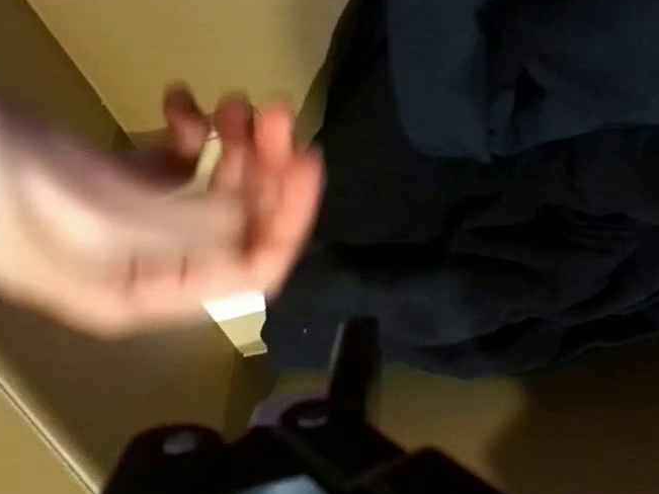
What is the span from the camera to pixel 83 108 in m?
0.700

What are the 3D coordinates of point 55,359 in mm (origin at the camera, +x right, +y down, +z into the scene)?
(-199, 84, 584)

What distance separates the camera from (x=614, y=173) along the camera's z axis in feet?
1.395

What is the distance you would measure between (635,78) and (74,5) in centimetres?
51.8

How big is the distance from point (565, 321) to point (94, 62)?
1.507 ft

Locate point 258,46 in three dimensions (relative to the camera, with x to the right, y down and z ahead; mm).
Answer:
(-54, -161, 620)

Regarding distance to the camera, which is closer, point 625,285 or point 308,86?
point 625,285

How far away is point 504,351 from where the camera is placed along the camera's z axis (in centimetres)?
55.3

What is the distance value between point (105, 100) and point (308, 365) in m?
0.301

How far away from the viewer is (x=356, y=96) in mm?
538

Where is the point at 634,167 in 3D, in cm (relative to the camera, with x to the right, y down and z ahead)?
(18.2, -4.8, 42.5)

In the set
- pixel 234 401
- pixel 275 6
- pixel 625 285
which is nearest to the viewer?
pixel 625 285

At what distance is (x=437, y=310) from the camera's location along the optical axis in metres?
0.551

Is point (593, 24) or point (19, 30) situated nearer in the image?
point (593, 24)

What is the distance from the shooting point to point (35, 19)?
68.7 centimetres

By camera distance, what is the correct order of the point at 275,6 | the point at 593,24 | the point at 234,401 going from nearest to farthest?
the point at 593,24
the point at 275,6
the point at 234,401

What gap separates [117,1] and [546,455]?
0.497m

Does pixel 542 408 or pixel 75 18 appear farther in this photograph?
pixel 75 18

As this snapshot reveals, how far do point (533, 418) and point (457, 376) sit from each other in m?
0.069

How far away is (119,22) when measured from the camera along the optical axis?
66.0cm

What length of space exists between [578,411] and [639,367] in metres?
0.055

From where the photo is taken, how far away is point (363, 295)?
1.904 feet

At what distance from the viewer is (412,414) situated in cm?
60.6
